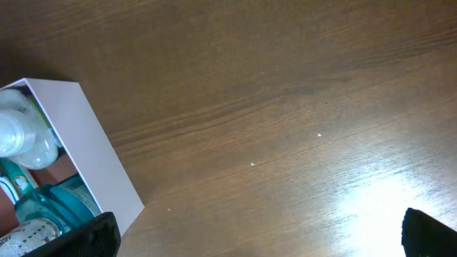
Query: Tell me how far the end effector's fingertips are from the toothbrush. (in cm)
Result: 38.9 centimeters
